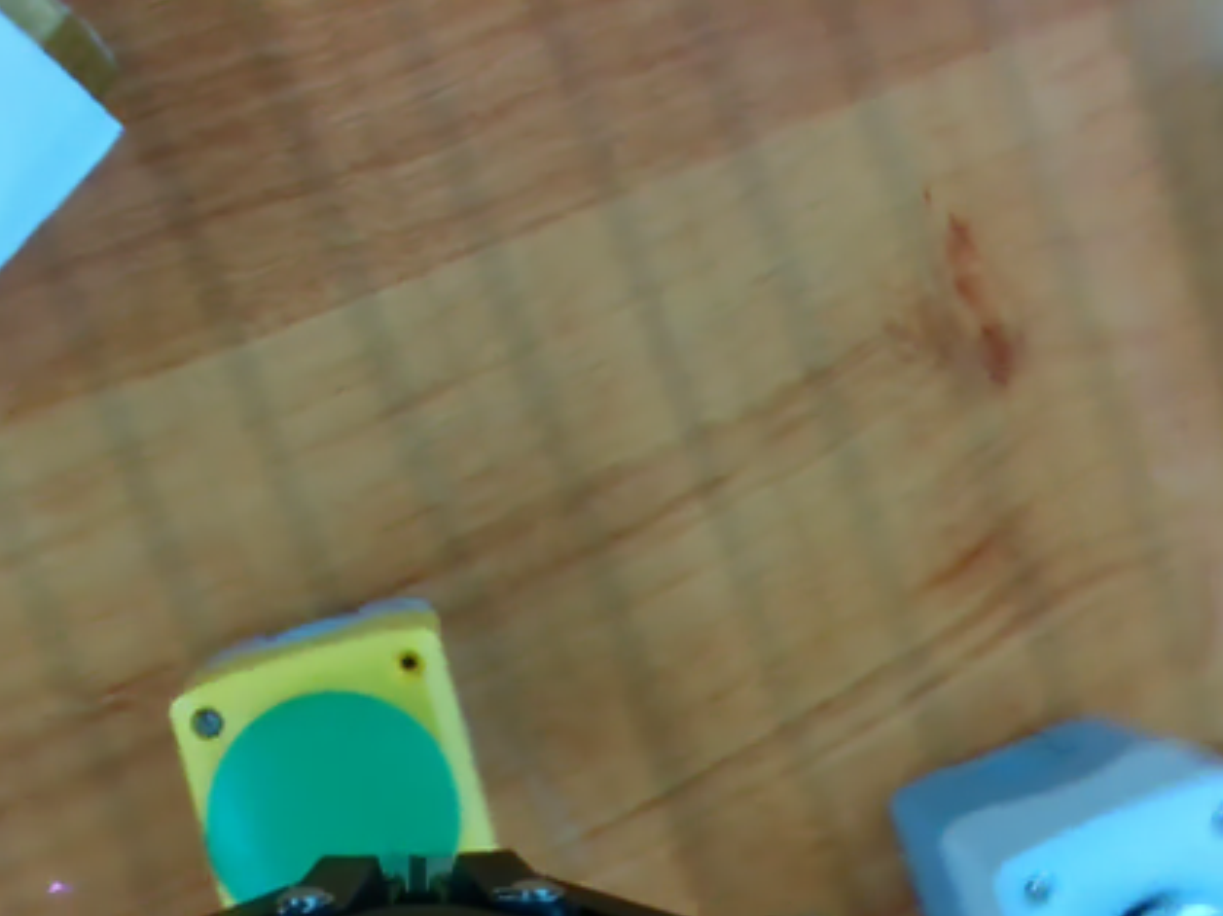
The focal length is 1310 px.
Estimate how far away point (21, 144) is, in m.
0.325
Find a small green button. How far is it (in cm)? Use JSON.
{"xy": [337, 786], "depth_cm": 31.2}
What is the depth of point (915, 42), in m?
0.388
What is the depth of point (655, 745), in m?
0.405
